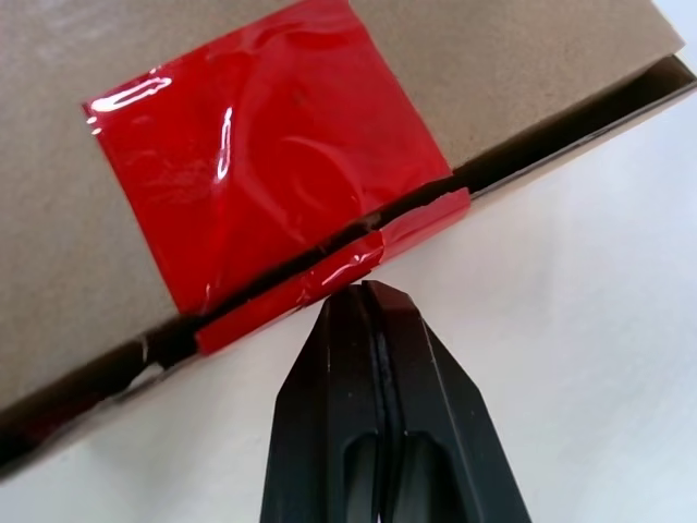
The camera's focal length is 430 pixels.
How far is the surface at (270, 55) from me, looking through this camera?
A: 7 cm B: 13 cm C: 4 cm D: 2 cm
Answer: A
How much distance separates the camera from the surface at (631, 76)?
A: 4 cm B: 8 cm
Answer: B
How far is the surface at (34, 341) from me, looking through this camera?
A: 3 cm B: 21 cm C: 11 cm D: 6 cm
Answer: D
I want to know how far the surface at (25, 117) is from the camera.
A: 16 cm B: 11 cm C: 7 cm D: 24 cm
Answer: C
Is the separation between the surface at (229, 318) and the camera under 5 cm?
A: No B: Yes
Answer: A
